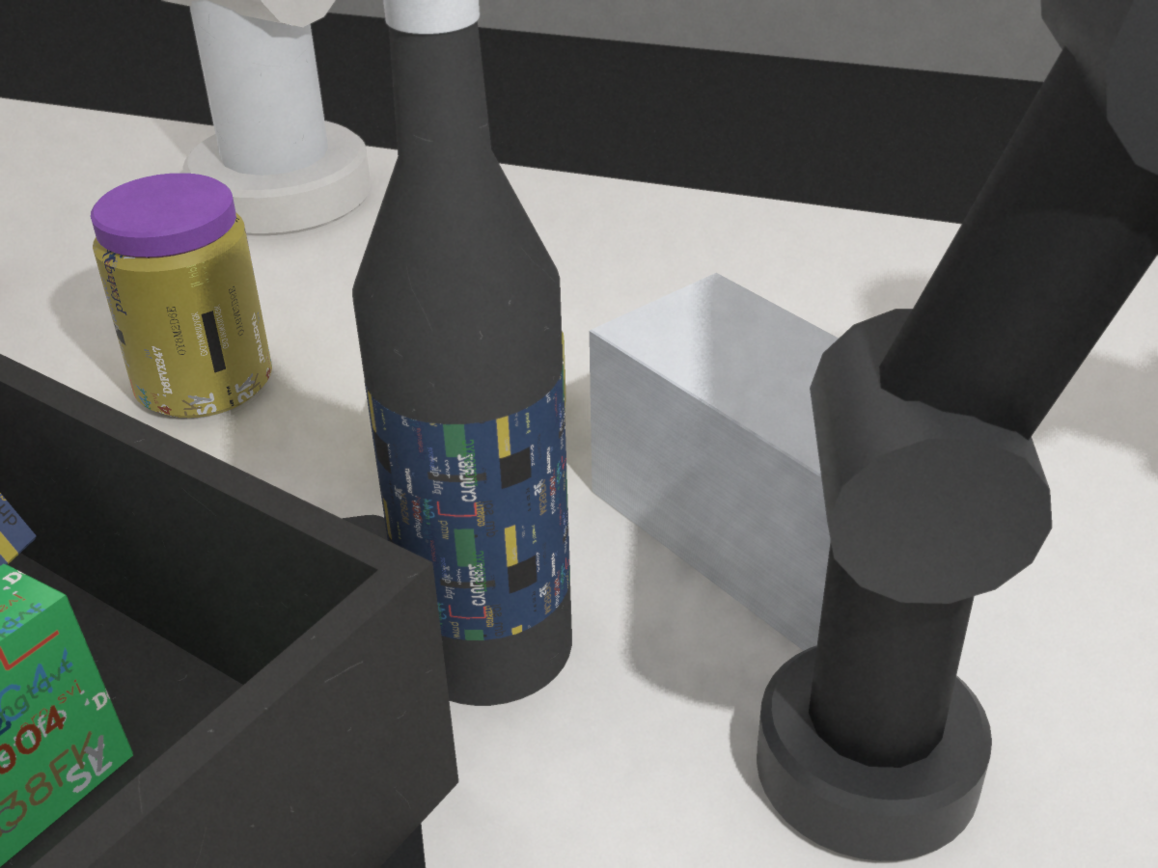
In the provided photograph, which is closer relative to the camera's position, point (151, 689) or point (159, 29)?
point (151, 689)

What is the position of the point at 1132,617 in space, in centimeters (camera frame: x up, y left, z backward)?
(-8.4, -25.2, -58.5)

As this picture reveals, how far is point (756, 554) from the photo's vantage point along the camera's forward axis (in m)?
0.570

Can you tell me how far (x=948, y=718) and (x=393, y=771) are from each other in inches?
8.36

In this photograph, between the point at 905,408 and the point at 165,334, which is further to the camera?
the point at 165,334

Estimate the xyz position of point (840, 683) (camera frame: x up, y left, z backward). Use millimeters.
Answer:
(-90, -95, -464)

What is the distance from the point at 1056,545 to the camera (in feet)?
2.050

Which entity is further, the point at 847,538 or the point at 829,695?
the point at 829,695

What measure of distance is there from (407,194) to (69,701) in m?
0.236

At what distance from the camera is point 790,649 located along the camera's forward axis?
0.573m

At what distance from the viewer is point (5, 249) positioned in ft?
2.922

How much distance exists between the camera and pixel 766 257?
2.820ft

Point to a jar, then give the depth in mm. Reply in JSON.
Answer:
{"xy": [181, 293], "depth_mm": 672}

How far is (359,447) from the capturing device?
0.700 meters

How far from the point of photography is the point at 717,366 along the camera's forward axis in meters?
0.577

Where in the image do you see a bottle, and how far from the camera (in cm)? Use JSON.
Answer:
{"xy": [467, 370], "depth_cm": 44.8}

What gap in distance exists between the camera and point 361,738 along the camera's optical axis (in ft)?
1.463

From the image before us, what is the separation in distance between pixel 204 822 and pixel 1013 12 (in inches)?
121.29

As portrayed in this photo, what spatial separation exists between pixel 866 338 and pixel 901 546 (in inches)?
2.86
